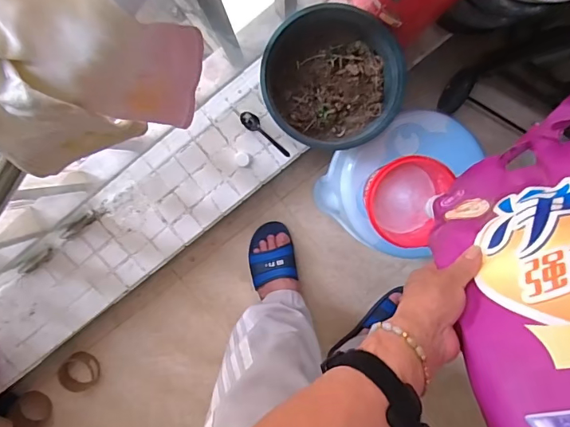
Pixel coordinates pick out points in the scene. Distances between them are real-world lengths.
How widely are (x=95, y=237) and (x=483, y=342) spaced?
2.609 ft

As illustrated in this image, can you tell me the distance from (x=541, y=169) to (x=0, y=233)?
2.716ft

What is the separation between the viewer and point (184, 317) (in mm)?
1109

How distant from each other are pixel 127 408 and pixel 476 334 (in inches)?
39.43

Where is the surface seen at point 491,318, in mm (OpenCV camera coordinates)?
(183, 93, 397)

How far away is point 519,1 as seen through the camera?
62.7 cm

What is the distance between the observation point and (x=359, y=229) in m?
0.83

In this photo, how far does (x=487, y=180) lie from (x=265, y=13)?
1.520 ft

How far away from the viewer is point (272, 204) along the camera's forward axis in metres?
1.07

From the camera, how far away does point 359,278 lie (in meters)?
1.10

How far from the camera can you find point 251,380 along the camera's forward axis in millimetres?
562

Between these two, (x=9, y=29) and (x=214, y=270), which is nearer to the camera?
(x=9, y=29)

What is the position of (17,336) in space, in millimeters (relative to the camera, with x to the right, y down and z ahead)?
(-578, 266, 966)

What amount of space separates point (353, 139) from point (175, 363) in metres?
0.73

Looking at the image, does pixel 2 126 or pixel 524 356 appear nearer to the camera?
pixel 2 126

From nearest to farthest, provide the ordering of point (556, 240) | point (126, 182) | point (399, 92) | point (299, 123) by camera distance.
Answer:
1. point (556, 240)
2. point (399, 92)
3. point (299, 123)
4. point (126, 182)

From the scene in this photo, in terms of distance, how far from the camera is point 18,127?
0.969 ft

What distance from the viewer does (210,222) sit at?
94.6 centimetres

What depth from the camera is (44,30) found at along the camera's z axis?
241 millimetres

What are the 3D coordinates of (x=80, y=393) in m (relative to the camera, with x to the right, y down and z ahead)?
(-0.509, 0.450, 1.115)

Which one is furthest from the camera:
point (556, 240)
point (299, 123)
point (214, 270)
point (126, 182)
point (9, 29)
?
point (214, 270)

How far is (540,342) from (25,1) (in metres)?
0.42

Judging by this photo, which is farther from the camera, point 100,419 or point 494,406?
point 100,419
